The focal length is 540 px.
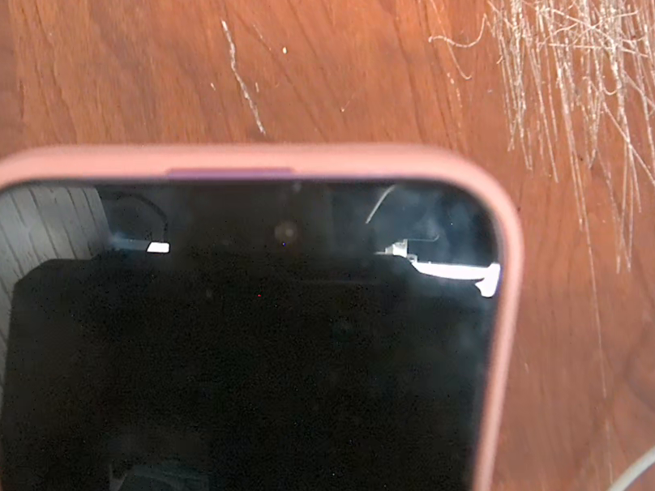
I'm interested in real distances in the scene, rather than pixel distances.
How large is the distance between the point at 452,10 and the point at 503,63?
1.49 inches

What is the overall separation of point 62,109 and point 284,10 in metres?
0.113

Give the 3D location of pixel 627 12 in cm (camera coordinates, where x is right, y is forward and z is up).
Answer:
(16.6, 33.7, 12.6)

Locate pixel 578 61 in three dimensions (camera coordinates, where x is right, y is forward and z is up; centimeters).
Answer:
(13.4, 32.1, 9.6)

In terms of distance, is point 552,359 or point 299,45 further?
point 552,359

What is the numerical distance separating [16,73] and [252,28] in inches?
4.18

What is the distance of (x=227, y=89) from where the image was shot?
0.797 ft

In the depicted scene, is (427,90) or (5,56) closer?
(5,56)

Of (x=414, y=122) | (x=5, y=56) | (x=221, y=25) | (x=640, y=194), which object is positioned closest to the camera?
(x=5, y=56)

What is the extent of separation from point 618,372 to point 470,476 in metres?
0.264

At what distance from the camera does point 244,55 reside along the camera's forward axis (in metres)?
0.247

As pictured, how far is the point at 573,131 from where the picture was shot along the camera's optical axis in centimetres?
31.7

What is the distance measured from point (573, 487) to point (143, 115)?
272 millimetres

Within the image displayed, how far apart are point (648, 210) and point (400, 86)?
0.524ft

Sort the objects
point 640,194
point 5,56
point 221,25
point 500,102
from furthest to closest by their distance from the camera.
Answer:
point 640,194, point 500,102, point 221,25, point 5,56

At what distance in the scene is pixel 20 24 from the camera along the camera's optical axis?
209 mm

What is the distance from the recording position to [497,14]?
0.994 feet

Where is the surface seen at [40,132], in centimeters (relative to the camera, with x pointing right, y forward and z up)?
(-12.1, 21.0, 4.4)

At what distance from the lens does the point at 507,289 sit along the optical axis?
8.1 centimetres

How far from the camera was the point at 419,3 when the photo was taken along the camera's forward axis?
28.5 cm

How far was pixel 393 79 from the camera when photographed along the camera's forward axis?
0.908ft

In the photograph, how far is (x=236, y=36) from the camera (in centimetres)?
24.6

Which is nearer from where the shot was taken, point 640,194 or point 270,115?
point 270,115
